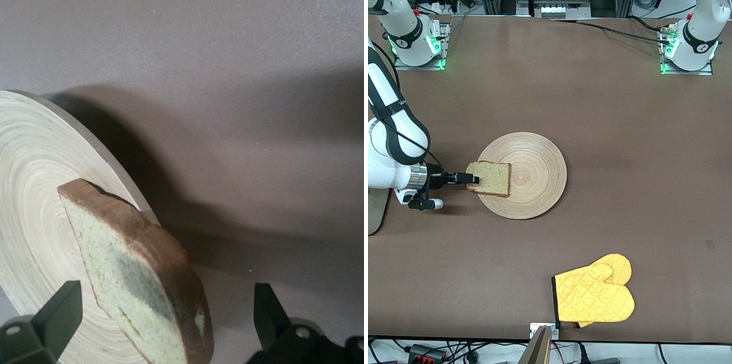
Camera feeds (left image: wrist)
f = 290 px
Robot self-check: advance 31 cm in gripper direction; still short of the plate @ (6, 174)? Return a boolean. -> false
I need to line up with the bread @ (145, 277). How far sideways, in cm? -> 1.2 cm left
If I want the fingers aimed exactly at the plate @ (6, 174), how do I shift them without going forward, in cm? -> 17.3 cm left, then 5.3 cm up
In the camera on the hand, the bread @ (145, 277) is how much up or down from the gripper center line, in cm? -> 1.4 cm up
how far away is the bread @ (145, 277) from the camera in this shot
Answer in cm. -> 14.9 cm
